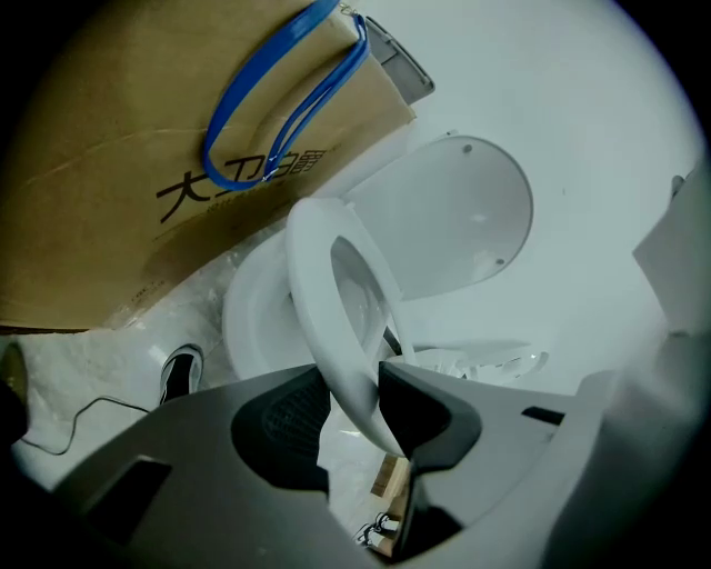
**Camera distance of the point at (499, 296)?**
63.3 centimeters

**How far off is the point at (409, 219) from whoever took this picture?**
37.8 centimeters

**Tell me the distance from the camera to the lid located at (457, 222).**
34.5 centimeters

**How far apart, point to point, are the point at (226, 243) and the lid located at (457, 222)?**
65.5 centimeters

